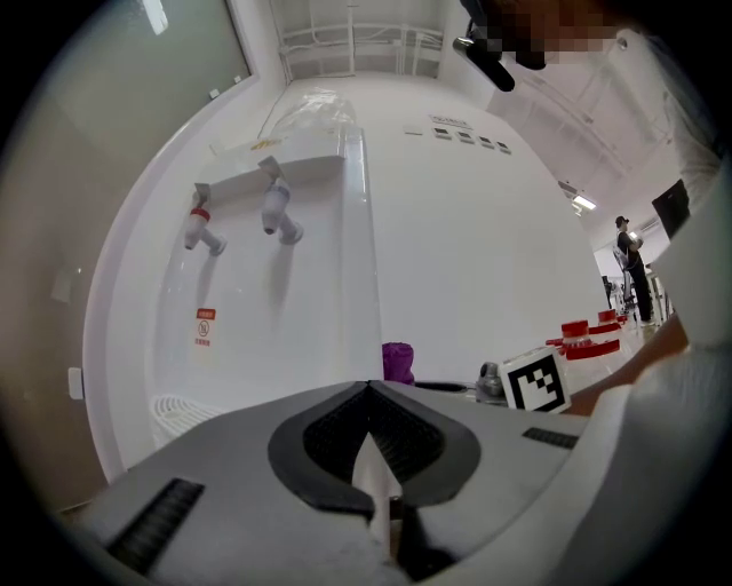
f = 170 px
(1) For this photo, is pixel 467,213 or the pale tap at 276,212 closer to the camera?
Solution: pale tap at 276,212
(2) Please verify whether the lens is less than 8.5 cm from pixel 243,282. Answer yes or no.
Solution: no
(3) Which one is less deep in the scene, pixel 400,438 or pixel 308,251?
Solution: pixel 400,438
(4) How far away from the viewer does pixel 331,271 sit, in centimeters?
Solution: 17.3
